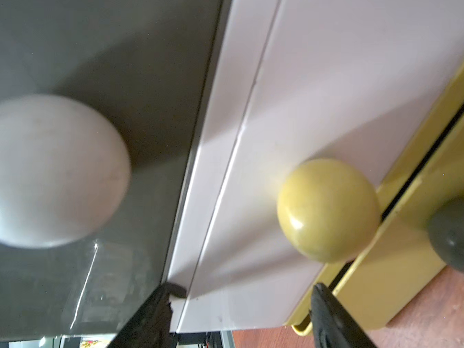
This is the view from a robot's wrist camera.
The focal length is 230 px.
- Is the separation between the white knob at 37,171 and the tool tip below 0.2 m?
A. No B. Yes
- B
